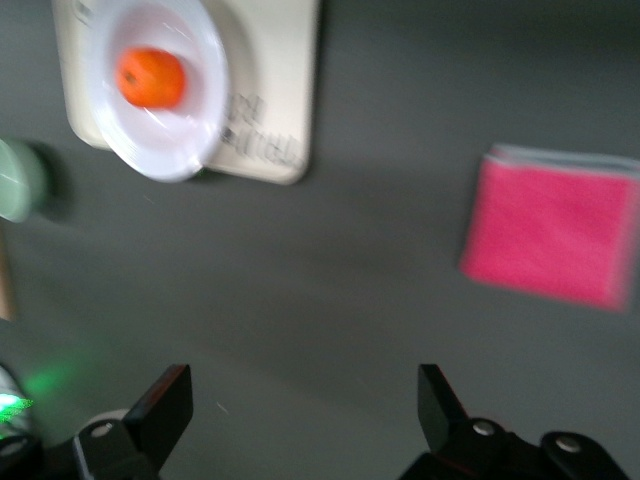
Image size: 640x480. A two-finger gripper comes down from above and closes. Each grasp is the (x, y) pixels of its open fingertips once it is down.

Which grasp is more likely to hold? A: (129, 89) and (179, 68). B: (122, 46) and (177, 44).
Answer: A

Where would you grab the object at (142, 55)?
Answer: [[152, 38], [154, 118]]

